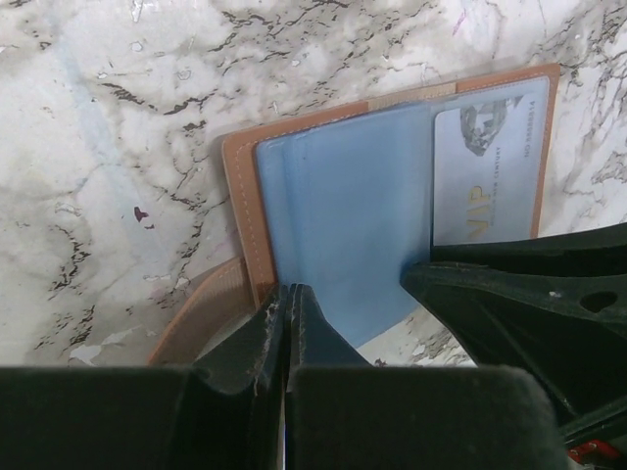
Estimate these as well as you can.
How far does the pale card @ (482, 166) lie from the point of view of this shot? Answer: 187 mm.
How far does the surface at (507, 20) lie from the point of view of this shot? Answer: 186 mm.
How far does the surface at (481, 24) lie from the point of view of this shot? Answer: 179 mm.
How far does the surface at (448, 249) lie from the point of view of this shot? Answer: 184 mm.
How far does the surface at (328, 272) lie from the point of view of this shot? Answer: 164 mm.
How far does the surface at (437, 173) lie from the point of view of this shot? Answer: 176 mm.
Say how far the surface at (41, 361) is from the pale card @ (482, 166). Answer: 180 mm.
